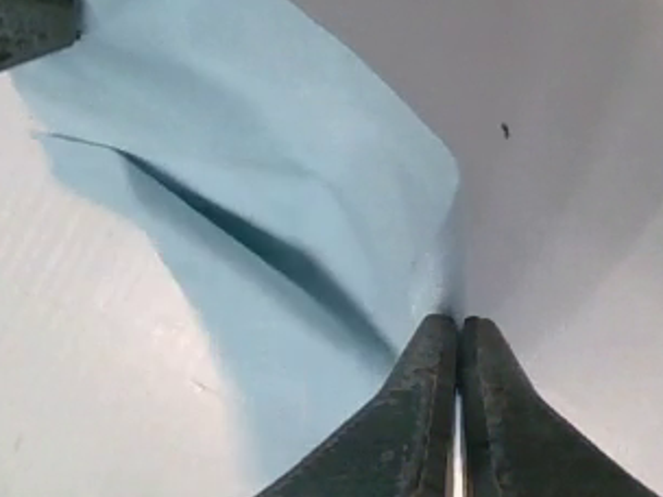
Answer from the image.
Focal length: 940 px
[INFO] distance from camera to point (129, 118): 19.7 cm
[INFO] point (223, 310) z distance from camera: 23.8 cm
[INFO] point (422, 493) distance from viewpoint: 8.1 cm
